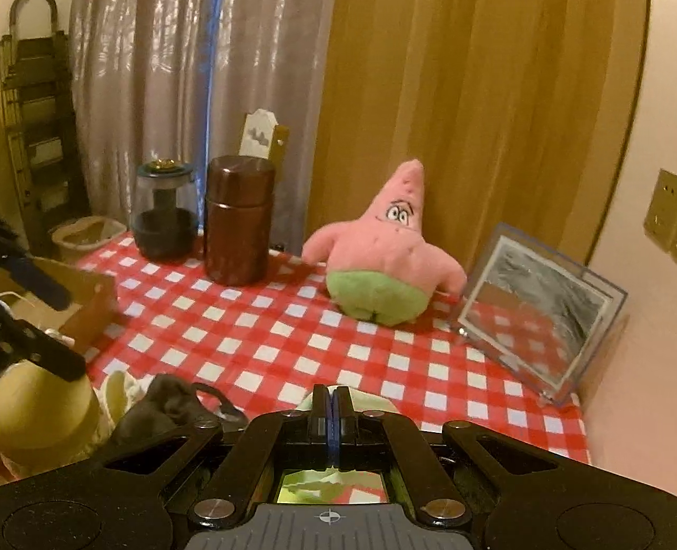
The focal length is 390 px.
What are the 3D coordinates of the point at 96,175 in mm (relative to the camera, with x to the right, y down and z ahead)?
(-1390, -597, 1913)

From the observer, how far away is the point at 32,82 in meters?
1.467

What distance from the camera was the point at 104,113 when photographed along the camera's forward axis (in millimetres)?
1700

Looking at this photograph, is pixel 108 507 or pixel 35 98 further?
pixel 35 98

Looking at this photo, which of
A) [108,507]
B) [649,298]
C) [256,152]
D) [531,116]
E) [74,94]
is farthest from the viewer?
[74,94]

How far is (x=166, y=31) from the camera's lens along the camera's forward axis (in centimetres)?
142.5

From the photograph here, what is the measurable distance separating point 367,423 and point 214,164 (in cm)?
55.1

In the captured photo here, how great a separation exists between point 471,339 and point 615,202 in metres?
0.333

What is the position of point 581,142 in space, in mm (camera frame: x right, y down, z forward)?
(382, -215, 510)

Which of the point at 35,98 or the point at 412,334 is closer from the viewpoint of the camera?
the point at 412,334

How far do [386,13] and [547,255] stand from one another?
0.434 m

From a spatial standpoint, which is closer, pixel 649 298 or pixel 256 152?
pixel 649 298

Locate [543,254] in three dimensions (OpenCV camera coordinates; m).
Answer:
(0.276, -0.031, 0.481)

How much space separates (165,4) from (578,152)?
1772 mm

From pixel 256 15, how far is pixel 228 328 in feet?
4.638

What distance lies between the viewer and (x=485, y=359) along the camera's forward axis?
52.8cm

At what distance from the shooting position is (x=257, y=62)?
4.664ft

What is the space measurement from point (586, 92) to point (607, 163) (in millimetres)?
119

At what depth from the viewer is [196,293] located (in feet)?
1.932

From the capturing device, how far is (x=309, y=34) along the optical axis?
1328mm

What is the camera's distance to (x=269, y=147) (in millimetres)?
1111

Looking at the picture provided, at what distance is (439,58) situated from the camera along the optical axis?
0.525 meters

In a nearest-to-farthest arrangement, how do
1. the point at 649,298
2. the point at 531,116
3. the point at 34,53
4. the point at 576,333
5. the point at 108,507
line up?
the point at 108,507
the point at 649,298
the point at 576,333
the point at 531,116
the point at 34,53
